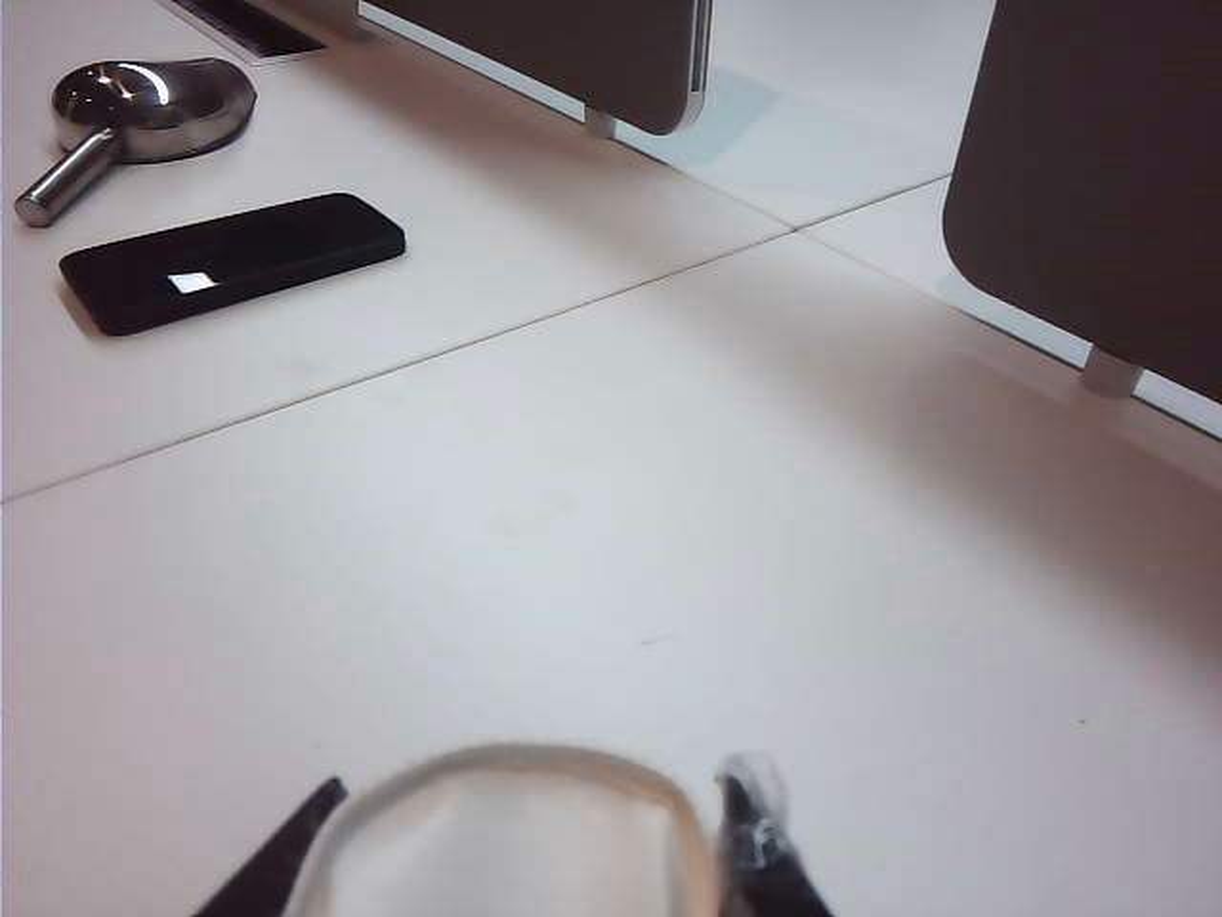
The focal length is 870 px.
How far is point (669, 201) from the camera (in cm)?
55.7
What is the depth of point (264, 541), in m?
0.317
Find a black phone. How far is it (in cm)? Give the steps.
Position in the image: (233, 260)
Edges: (79, 299), (390, 221)
Span in pixels = sqrt((390 - 79)**2 + (299 - 221)**2) = 321 px
Real span ~ 16.1 cm
Distance from the camera = focal length * real span / span in pixels = 870 * 16.1 / 321 = 43.6 cm
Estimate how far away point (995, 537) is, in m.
0.333
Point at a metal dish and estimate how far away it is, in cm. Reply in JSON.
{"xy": [138, 111], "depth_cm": 57.8}
